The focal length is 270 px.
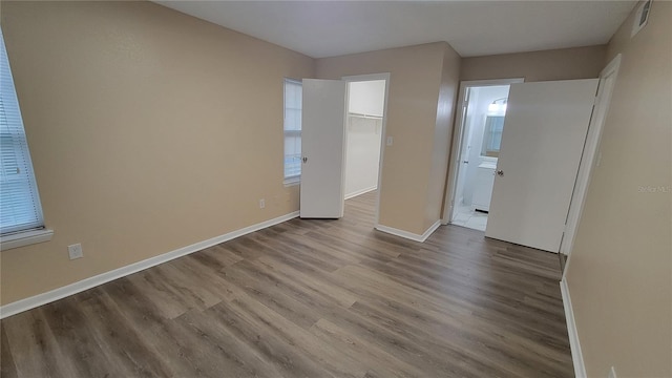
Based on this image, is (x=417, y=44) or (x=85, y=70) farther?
(x=417, y=44)

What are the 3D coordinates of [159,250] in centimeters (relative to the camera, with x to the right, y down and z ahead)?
(-173, 60, 262)

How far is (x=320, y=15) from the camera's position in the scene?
236cm

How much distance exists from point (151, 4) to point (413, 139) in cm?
283

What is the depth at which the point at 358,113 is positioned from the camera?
508 cm

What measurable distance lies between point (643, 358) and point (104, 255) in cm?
335

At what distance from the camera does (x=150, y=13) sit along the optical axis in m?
2.24

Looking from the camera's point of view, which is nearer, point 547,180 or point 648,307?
point 648,307

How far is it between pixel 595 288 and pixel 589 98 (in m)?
2.26

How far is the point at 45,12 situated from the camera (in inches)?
70.2

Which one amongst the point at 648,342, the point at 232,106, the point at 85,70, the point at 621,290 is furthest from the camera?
the point at 232,106

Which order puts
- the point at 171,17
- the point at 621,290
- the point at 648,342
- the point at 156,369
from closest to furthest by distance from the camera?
the point at 648,342 < the point at 621,290 < the point at 156,369 < the point at 171,17

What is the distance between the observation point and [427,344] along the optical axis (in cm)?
176

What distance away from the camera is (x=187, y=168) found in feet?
8.85

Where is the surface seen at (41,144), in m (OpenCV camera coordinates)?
(-2.05, -0.31, 1.86)

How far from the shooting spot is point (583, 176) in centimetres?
290

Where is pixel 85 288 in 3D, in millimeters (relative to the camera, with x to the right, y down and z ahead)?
(-2042, 809, 2176)

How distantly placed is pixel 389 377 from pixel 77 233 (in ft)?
8.24

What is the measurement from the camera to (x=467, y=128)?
153 inches

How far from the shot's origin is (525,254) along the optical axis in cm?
317

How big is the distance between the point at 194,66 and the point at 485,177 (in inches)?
180

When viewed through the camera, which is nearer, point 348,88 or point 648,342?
point 648,342

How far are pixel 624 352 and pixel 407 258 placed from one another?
1.85 meters
